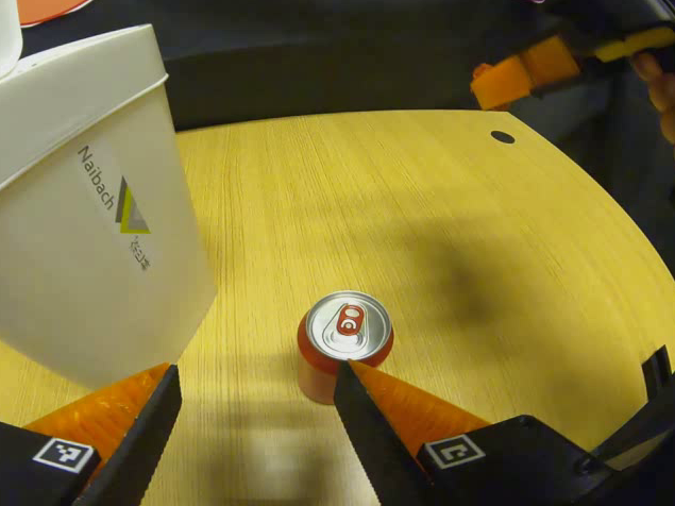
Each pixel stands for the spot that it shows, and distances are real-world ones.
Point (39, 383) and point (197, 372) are 173 millimetres apart.
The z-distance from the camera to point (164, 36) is 368 millimetres.
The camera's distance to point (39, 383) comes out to 216 millimetres.
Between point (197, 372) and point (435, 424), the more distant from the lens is point (197, 372).
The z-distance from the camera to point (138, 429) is 81 millimetres.
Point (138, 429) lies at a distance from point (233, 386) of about 199 millimetres.
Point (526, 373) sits 290 millimetres from the camera.
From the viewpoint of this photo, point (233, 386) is 267 millimetres away.
